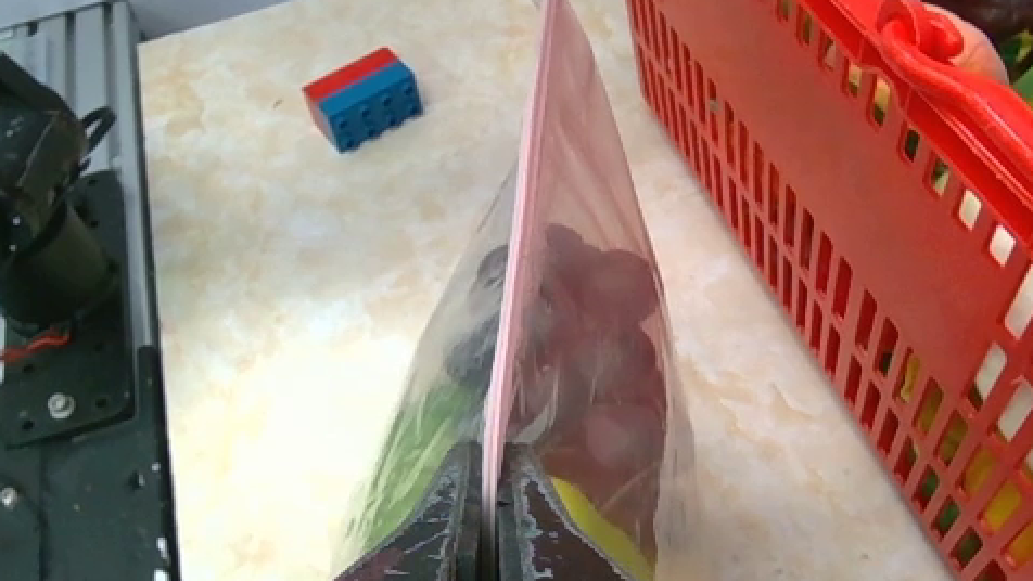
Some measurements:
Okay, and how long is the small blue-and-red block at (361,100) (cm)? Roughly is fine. 7 cm
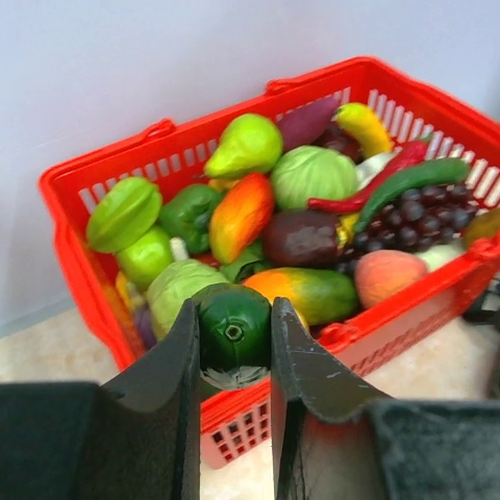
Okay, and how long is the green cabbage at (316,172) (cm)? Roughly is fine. 9 cm
